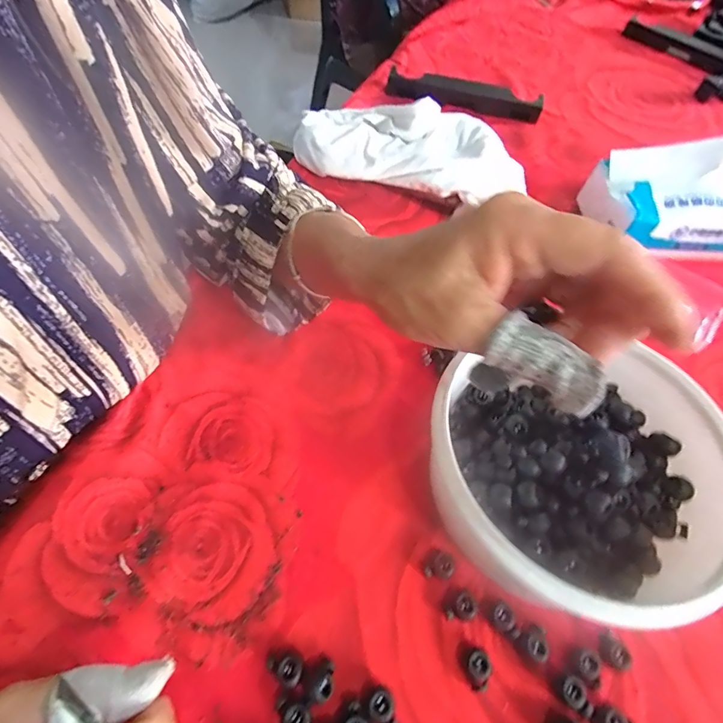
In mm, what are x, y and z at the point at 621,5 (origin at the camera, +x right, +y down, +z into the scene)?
(466, -639, 780)

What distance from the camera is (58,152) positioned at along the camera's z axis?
0.202 metres

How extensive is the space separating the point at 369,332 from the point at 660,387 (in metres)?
0.199

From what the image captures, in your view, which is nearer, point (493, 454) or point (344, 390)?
point (493, 454)

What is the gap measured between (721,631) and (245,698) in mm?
264

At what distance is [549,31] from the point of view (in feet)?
2.305

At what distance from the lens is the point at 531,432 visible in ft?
0.892

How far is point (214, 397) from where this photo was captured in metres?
0.304

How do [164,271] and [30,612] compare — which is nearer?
[30,612]

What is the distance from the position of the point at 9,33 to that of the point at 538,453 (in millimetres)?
310

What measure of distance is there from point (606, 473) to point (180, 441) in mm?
257

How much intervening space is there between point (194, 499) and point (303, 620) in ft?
0.314

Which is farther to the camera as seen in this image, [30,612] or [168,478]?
[168,478]

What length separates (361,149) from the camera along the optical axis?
1.393ft

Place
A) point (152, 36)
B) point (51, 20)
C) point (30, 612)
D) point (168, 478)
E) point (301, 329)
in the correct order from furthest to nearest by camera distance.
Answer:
point (301, 329) → point (168, 478) → point (30, 612) → point (152, 36) → point (51, 20)

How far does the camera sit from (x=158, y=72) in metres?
0.213

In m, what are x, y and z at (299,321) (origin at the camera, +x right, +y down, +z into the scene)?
(-0.049, -0.032, 0.345)

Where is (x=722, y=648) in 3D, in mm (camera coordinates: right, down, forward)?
(201, 160, 242)

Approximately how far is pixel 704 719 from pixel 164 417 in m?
0.349

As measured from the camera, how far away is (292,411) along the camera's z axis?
0.309 m

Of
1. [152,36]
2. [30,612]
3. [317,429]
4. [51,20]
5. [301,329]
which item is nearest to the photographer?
[51,20]

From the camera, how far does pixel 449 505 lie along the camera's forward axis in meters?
0.263

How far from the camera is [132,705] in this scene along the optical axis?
0.524ft
